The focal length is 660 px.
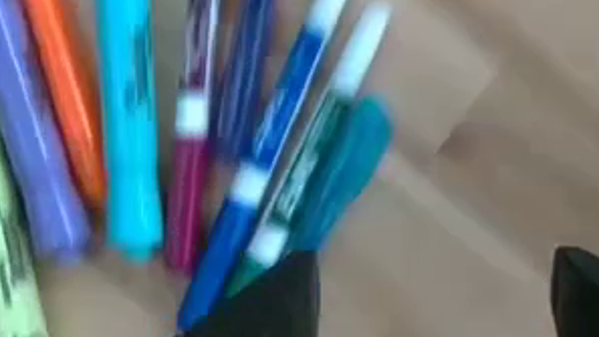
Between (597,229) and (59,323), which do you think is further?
(59,323)

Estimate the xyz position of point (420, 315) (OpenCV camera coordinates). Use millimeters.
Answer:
(41, 49, 217)

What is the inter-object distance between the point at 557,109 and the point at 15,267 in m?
0.187

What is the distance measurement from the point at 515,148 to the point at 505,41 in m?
0.036

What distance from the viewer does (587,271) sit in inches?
3.52

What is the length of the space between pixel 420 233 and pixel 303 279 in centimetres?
12.9

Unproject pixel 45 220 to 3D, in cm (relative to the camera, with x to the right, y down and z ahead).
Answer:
(-8.2, 1.7, 22.6)

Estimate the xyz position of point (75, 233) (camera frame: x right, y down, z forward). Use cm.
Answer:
(-7.3, 2.1, 22.6)

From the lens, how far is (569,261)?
0.094 m

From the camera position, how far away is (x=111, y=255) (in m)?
0.237

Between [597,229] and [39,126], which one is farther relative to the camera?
[39,126]

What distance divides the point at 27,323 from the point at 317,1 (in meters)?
0.144

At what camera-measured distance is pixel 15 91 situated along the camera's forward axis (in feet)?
0.747

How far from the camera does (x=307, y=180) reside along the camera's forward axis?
215 mm

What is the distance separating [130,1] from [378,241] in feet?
0.372

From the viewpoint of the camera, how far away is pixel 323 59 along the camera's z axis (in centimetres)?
22.2

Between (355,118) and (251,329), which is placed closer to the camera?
(251,329)

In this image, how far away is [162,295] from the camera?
0.767ft

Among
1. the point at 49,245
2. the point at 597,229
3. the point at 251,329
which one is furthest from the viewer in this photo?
the point at 49,245

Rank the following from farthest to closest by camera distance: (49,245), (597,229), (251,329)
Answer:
(49,245)
(597,229)
(251,329)

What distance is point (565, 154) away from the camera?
0.678 ft

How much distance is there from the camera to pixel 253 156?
0.715 ft

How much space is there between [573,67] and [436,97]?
0.152 ft
